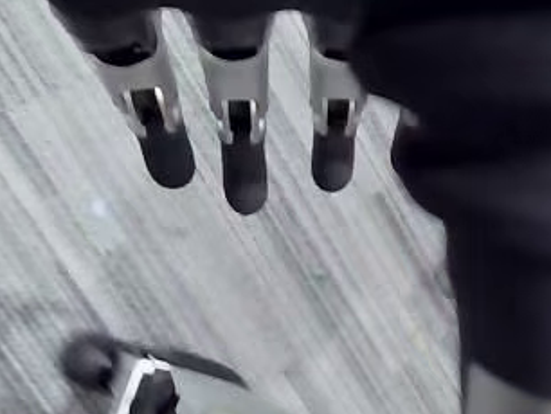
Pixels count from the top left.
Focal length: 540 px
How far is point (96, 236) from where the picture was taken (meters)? 0.595 m or so.
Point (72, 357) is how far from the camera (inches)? The camera is 22.5 in from point (72, 357).
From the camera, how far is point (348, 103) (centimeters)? Roughly 15.6 cm.
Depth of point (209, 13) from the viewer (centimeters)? That's 9.3 cm.
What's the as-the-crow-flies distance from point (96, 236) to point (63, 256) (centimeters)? Just about 3.9 cm.
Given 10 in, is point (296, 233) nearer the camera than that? no
